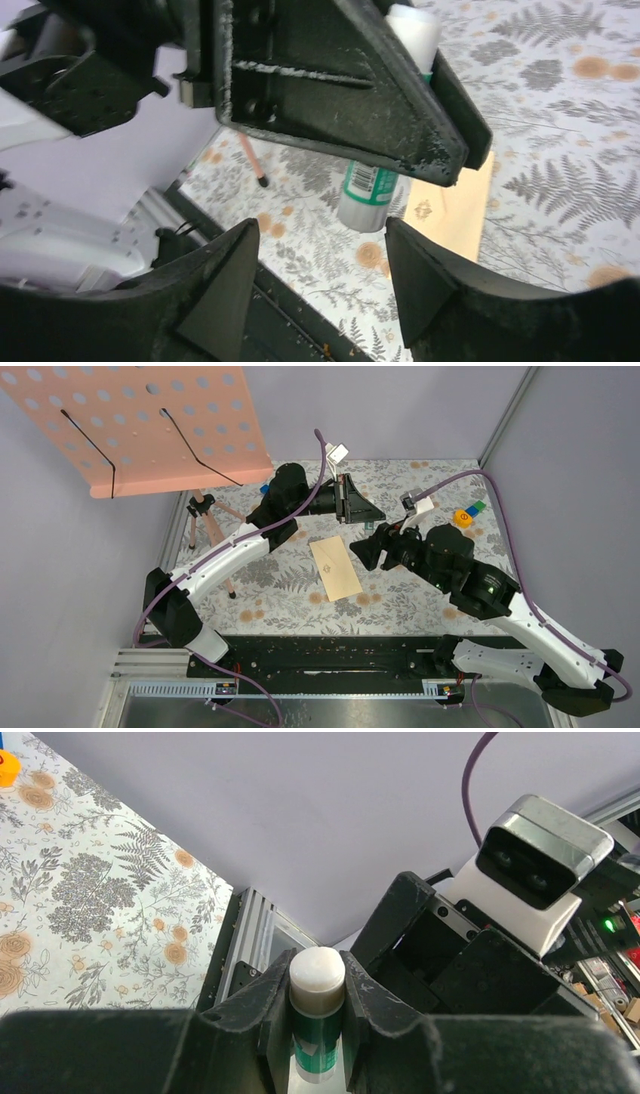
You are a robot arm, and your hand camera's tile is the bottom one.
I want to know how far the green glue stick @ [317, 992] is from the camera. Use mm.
96 millimetres.

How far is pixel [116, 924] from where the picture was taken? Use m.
0.483 metres.

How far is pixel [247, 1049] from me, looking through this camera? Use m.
0.055 metres.

